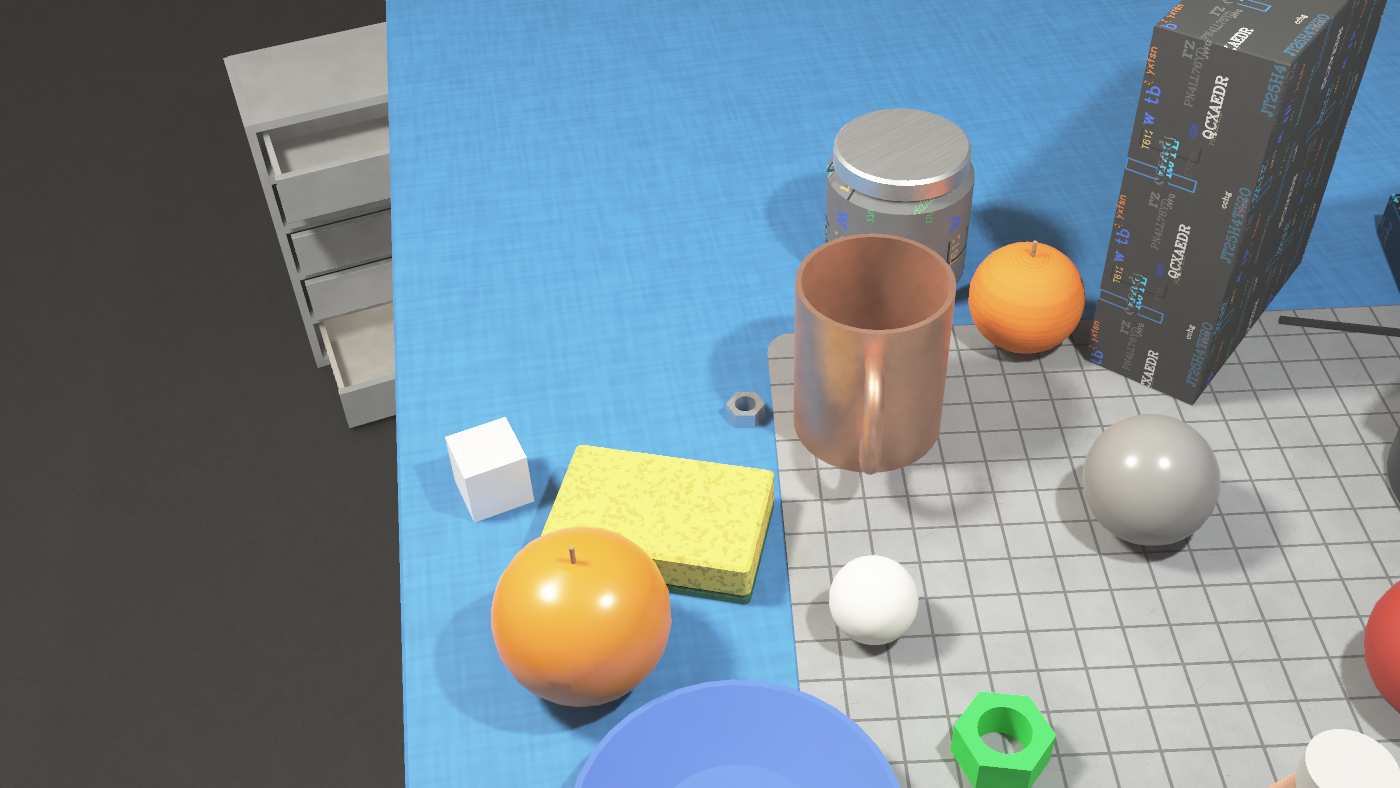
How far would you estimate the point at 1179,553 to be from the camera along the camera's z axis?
70.9cm

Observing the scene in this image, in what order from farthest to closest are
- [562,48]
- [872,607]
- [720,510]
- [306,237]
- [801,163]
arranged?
1. [306,237]
2. [562,48]
3. [801,163]
4. [720,510]
5. [872,607]

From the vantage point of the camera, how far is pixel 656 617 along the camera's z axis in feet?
2.053

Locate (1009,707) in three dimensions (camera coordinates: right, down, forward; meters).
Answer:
(0.139, 0.141, 0.622)

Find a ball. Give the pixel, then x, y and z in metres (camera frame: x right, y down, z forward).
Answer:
(873, 600), at (0.081, 0.096, 0.646)

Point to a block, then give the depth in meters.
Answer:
(490, 469), 0.725 meters

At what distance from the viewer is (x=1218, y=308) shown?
737mm

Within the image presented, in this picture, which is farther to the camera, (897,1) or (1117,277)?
(897,1)

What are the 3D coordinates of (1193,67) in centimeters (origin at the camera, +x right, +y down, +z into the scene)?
(23.8, -15.8, 66.8)

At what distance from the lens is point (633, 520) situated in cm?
70.4

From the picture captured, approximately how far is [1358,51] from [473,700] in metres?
0.577

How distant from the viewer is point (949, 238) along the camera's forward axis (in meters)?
0.830

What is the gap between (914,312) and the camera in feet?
2.526

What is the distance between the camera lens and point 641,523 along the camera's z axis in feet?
2.303

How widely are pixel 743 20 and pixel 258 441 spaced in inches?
46.34

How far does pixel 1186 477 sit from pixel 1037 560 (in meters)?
0.087

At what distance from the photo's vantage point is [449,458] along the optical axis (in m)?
0.780

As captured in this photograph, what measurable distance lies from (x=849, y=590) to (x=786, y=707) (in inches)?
2.51

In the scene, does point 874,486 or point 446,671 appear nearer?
point 446,671
